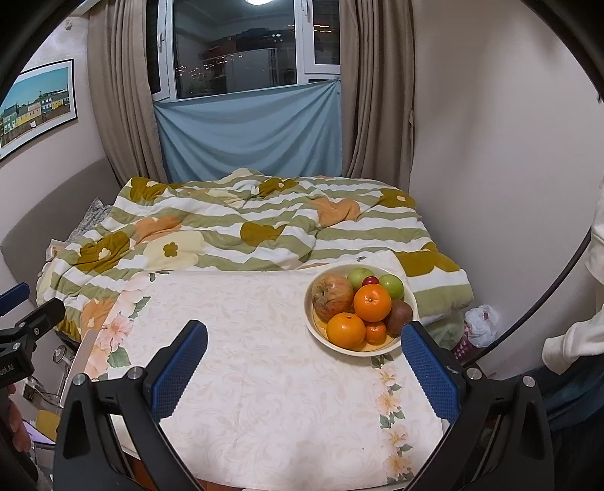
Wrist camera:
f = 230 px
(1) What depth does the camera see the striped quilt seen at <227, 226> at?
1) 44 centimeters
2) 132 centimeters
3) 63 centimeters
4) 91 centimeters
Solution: 4
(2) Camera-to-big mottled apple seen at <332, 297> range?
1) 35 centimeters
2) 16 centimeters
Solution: 1
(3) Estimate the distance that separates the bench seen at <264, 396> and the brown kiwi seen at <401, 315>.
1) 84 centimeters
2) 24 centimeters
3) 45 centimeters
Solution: 2
